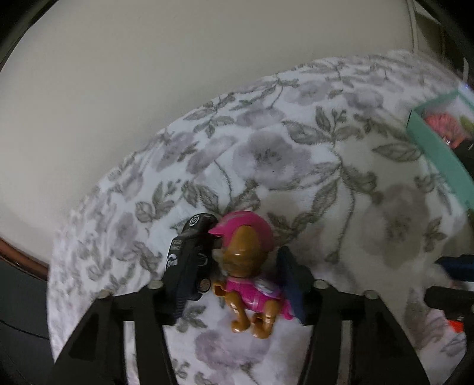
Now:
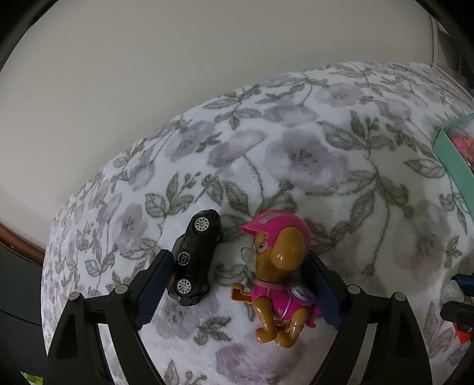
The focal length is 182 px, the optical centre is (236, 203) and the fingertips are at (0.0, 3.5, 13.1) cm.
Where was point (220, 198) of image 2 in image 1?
[195, 200]
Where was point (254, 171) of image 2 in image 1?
[224, 174]
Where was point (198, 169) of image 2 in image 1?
[179, 176]
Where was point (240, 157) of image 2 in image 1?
[212, 163]
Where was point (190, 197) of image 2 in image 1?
[172, 202]
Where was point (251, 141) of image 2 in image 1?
[223, 147]
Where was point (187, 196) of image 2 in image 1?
[169, 201]
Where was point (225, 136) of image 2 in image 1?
[202, 144]
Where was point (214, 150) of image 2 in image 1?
[192, 158]
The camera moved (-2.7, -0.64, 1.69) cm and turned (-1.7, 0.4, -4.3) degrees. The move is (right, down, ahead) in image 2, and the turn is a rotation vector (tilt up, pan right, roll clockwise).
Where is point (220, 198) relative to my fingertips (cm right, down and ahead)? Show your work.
In image 1: (195, 200)
Lens distortion: small
With the camera's turn undone = (195, 200) rotated by (1.7, -0.4, 4.3) degrees = (194, 191)
Parallax in x = 194 - 220 = -26 px
Pixels from centre = 194 - 236 = -42 px
Depth = (focal length · move right - pixels from centre · move ahead) / parallax = (182 · (-2.7) - (-42) · 1.69) / (-26) = (-491.4 - (-70.98)) / (-26) = -420.42 / (-26) = 16.2 cm
Right of the camera = (x - centre x) · depth / focal length = (220 - 236) · 16.2 / 182 = -1.4 cm
Down from the camera = (y - centre y) · depth / focal length = (198 - 203) · 16.2 / 182 = -0.4 cm
Offset = (right, down, depth) - fingertips = (-1.4, -0.4, 16.2) - (0.0, 3.5, 13.1) = (-1.4, -3.9, 3.1) cm
If I closed now, would that point be between the fingertips? no
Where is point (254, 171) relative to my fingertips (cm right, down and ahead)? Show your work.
In image 1: (224, 174)
Lens distortion: small
With the camera's turn undone = (224, 174) rotated by (1.7, -0.4, 4.3) degrees = (225, 168)
Parallax in x = 225 - 254 = -29 px
Pixels from centre = 225 - 236 = -11 px
Depth = (focal length · move right - pixels from centre · move ahead) / parallax = (182 · (-2.7) - (-11) · 1.69) / (-29) = (-491.4 - (-18.59)) / (-29) = -472.81 / (-29) = 16.3 cm
Right of the camera = (x - centre x) · depth / focal length = (254 - 236) · 16.3 / 182 = 1.6 cm
Down from the camera = (y - centre y) · depth / focal length = (171 - 203) · 16.3 / 182 = -2.9 cm
Offset = (right, down, depth) - fingertips = (1.6, -2.9, 16.3) - (0.0, 3.5, 13.1) = (1.6, -6.4, 3.2) cm
If I closed now, would that point be between the fingertips? no
